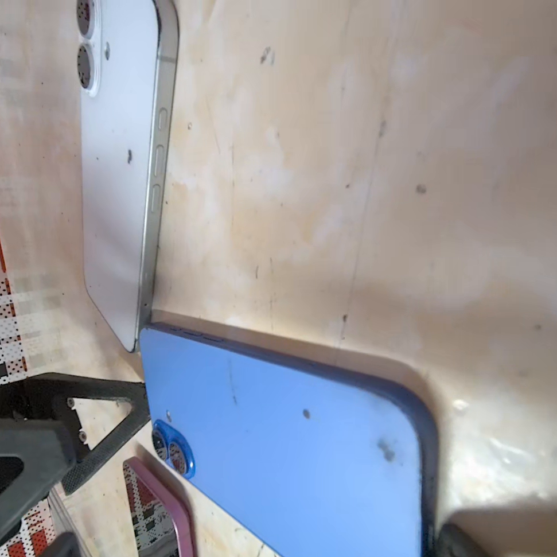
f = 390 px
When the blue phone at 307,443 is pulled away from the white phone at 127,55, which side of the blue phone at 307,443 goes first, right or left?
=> right
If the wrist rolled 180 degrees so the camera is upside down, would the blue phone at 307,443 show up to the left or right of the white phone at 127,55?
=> left
